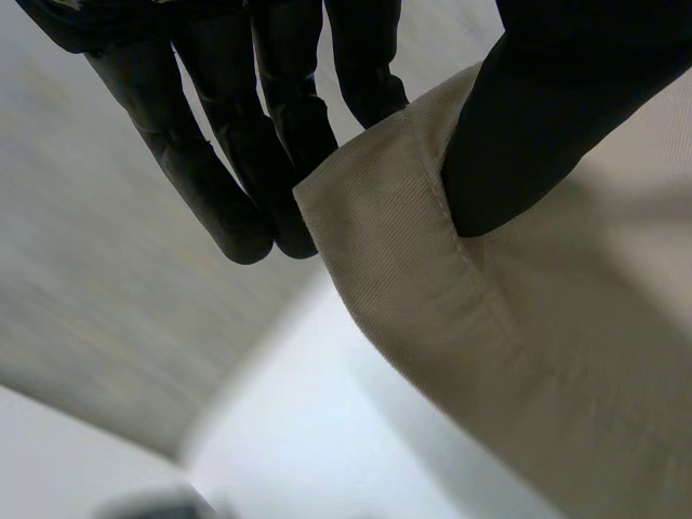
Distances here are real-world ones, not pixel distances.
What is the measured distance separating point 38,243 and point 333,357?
372 millimetres

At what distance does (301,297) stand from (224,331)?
0.12m

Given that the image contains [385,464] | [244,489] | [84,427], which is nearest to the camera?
[385,464]

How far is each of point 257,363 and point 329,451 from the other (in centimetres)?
22.9

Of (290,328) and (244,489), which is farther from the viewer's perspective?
(290,328)

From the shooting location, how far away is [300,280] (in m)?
0.63

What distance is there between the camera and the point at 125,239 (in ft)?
1.74

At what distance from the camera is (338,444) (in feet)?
1.28

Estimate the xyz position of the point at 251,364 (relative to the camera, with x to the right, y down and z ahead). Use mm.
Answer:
(-136, 145, 602)

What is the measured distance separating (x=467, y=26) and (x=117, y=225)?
1.863 ft

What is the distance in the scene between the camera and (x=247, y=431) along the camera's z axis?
506 millimetres

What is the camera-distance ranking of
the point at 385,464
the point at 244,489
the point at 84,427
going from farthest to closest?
the point at 84,427, the point at 244,489, the point at 385,464

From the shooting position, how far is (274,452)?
1.463 feet

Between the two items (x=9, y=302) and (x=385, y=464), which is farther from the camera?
(x=9, y=302)

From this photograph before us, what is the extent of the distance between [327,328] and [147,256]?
0.817 ft

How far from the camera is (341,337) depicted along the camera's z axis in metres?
0.50

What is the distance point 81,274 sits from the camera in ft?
1.71

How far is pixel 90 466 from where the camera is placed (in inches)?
20.15

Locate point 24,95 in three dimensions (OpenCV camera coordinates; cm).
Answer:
(-35.0, -18.2, 45.7)

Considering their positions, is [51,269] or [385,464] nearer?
[385,464]

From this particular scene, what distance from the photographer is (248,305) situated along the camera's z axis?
2.006ft

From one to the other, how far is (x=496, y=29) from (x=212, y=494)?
751mm

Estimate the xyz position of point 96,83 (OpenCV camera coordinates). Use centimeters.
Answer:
(-28.4, -20.4, 47.8)
